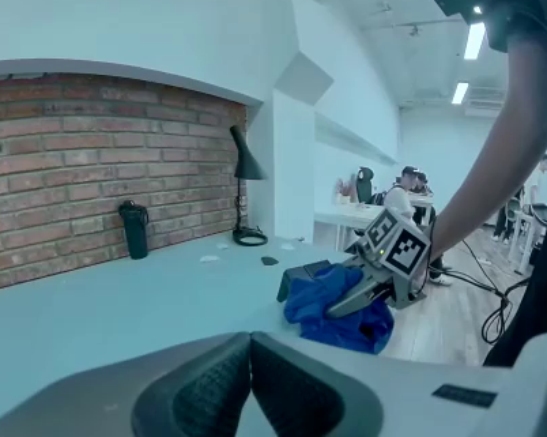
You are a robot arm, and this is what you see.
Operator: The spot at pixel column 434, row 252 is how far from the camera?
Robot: approx. 29.3 cm
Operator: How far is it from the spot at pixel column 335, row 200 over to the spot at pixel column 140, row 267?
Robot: approx. 185.5 cm
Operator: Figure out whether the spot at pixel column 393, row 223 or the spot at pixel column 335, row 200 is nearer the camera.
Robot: the spot at pixel column 393, row 223
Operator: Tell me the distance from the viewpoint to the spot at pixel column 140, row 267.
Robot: approx. 58.9 cm
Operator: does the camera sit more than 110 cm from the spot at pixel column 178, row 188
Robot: no
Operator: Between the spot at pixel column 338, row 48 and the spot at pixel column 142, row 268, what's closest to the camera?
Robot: the spot at pixel column 142, row 268
